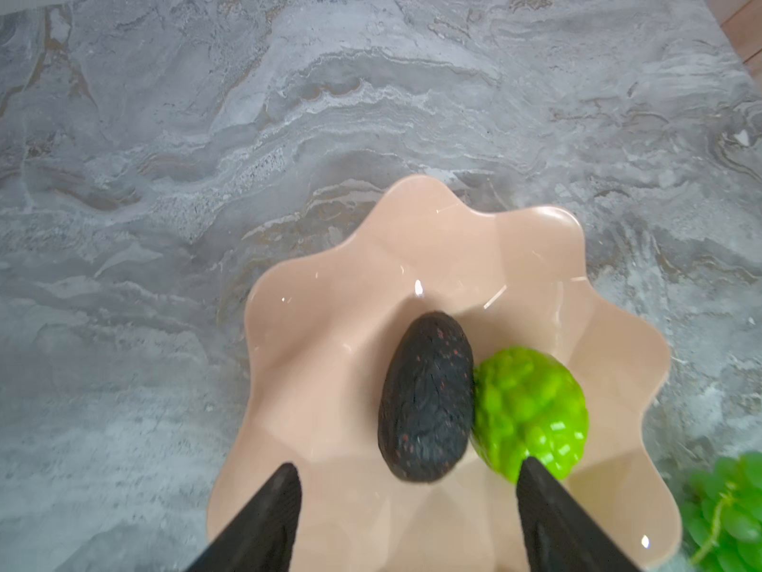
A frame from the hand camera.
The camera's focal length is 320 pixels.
**Question:** What is the Euclidean distance from the gripper fingertips to the black avocado near (425,395)? Round it. Reply in plain English.
**Answer:** The black avocado near (425,395) is located 0.08 m from the end effector's fingertips.

